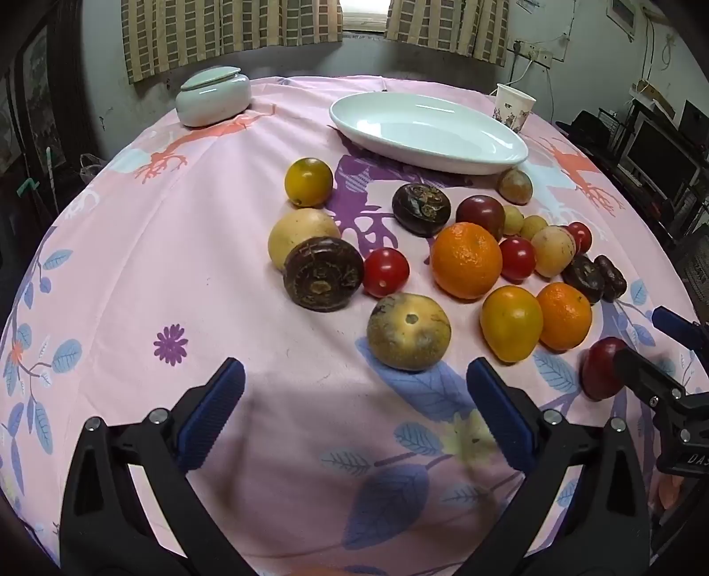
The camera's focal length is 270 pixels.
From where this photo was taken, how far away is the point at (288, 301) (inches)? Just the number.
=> 6.1
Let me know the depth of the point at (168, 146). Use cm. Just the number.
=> 29.8
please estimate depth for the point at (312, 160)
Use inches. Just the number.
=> 7.8
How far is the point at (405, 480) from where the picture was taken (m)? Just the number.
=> 0.096
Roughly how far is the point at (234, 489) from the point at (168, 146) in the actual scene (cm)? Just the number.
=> 42.6
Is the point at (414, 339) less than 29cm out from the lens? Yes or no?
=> Yes.
